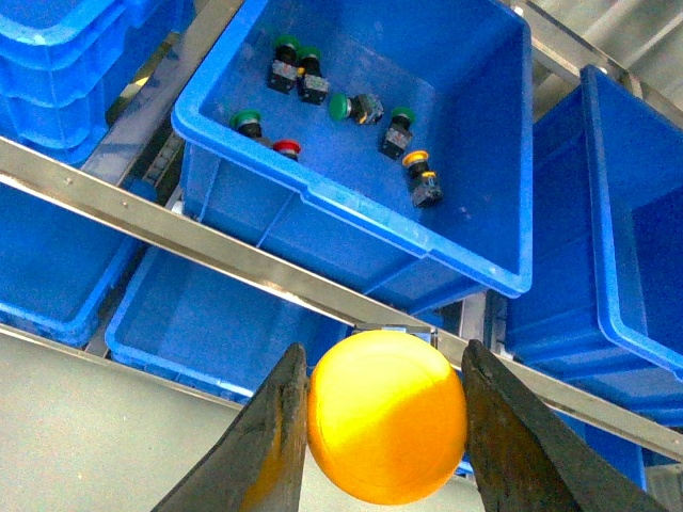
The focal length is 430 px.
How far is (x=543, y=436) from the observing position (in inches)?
2.69

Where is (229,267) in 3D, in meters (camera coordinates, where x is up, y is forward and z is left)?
(-0.007, 0.410, 0.106)

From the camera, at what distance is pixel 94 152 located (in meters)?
0.401

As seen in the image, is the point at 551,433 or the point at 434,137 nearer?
the point at 551,433

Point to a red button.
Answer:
[286,147]

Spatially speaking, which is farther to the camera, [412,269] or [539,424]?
[412,269]

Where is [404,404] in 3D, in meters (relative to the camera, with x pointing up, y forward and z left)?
(-0.031, 0.090, -0.014)

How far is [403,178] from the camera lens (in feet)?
2.035

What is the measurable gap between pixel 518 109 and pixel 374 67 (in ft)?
0.854

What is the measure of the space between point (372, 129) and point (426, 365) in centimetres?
58.9

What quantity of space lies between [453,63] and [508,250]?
421 millimetres

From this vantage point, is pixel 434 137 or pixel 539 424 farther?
pixel 434 137

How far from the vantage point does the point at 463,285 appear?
419 millimetres

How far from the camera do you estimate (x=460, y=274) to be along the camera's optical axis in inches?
16.19

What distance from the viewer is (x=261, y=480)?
2.44 inches

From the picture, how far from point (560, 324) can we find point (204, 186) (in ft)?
1.383

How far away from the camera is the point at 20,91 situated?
32.4 centimetres

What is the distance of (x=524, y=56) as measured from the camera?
58.5cm

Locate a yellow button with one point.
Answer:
[386, 419]
